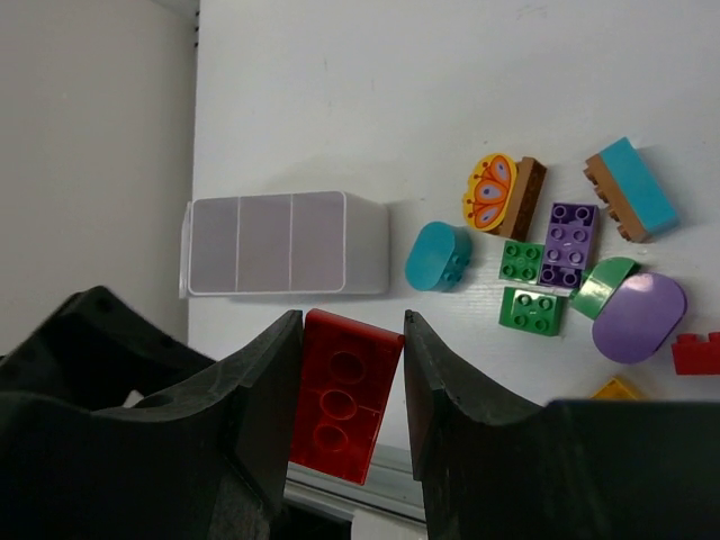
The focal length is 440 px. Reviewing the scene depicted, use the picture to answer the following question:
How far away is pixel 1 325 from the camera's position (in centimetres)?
55.9

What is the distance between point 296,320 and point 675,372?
0.28m

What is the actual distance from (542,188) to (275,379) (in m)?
0.31

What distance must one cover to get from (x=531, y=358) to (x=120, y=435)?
34.8cm

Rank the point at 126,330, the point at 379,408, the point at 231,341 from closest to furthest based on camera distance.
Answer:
the point at 379,408, the point at 126,330, the point at 231,341

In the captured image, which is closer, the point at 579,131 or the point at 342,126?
the point at 579,131

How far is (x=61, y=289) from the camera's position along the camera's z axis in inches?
24.04

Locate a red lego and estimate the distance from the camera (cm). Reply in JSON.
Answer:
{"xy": [343, 394], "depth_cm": 14.6}

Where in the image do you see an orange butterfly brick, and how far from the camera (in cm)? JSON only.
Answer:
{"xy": [503, 195], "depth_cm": 34.4}

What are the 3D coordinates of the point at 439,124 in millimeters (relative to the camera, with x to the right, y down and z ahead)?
(67, -137, 423)

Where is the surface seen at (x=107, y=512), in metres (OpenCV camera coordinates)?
(-0.027, 0.025, 0.045)

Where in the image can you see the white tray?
(287, 241)

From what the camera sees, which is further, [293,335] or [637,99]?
[637,99]

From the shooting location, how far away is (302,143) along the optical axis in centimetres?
54.6

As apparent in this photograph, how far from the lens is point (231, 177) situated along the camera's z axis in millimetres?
637

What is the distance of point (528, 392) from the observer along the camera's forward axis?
351 millimetres

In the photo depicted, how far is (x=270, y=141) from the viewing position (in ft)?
1.93

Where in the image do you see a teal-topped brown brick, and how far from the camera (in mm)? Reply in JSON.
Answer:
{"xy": [630, 189], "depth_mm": 289}

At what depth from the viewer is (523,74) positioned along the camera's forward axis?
0.37m

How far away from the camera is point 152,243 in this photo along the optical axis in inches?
27.99

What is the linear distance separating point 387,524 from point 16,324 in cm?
53.1
